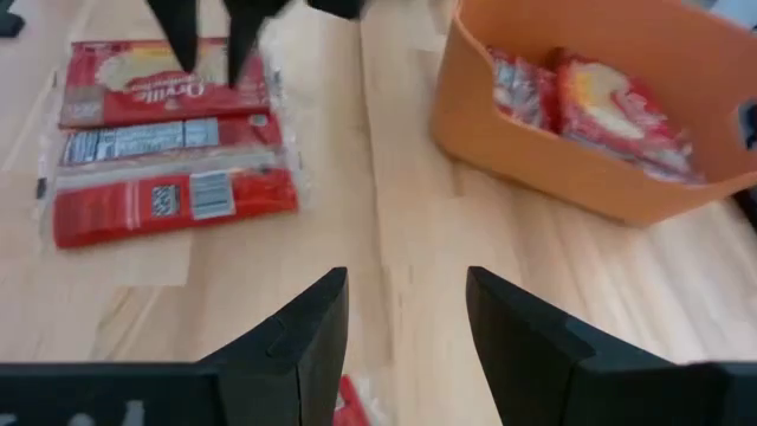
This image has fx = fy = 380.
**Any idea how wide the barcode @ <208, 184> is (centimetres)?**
2.8 cm

